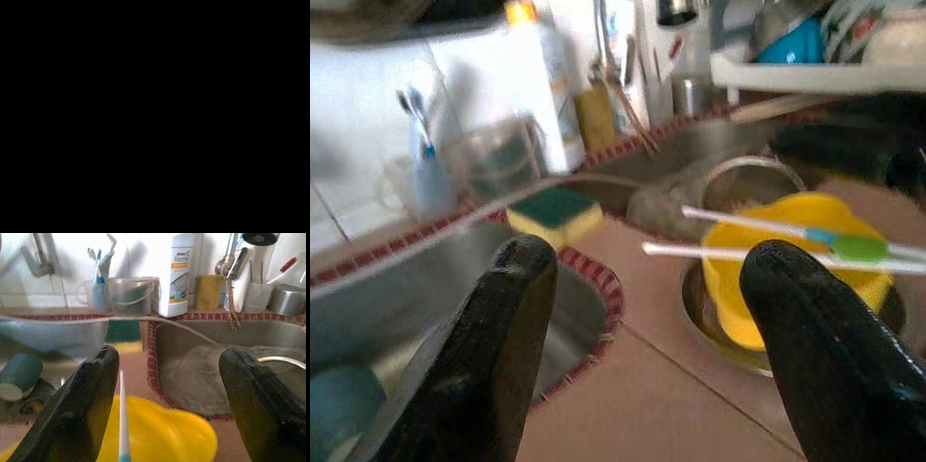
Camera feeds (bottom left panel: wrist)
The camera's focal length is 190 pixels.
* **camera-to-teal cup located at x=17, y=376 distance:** 43.6 cm
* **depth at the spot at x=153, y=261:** 51.9 cm
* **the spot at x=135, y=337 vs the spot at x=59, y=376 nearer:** the spot at x=135, y=337
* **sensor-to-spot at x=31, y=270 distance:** 44.7 cm
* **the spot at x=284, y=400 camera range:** 6.1 cm
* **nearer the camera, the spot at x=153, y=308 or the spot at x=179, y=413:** the spot at x=179, y=413
